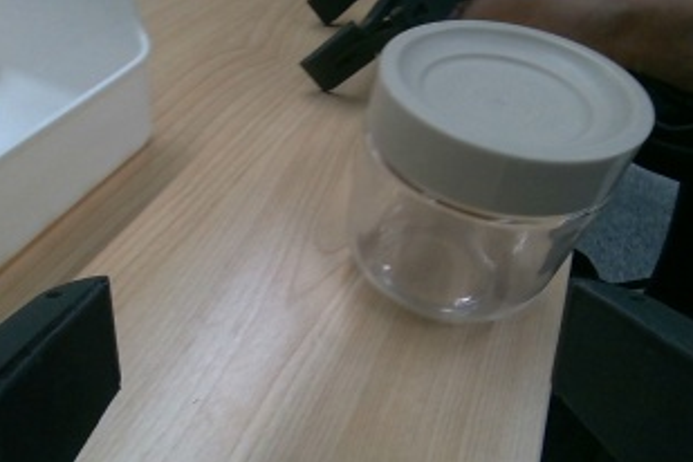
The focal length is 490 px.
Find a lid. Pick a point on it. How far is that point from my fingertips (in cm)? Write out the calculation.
Where the fingertips would meet: pixel (335, 299), depth ~ 11.4 cm
Lid: pixel (510, 115), depth ~ 14.4 cm
Forward = object depth - fingertip depth = 14.4 - 11.4 = 3.0 cm
Right of the fingertips ~ 5.5 cm
Down from the fingertips ~ -5.3 cm
Distance = sqrt(forward**2 + right**2 + down**2) = sqrt(3.0**2 + 5.5**2 + (-5.3)**2) = 8.2 cm
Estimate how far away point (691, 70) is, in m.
0.257
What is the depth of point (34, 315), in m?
0.077
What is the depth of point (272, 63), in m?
0.318
